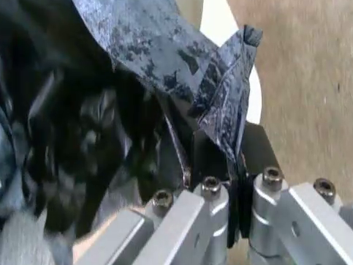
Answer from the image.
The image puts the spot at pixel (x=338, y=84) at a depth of 34.9 cm.
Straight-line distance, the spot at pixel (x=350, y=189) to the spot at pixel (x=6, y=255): 102.2 cm.
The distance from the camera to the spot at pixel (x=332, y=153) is 34.2 cm.
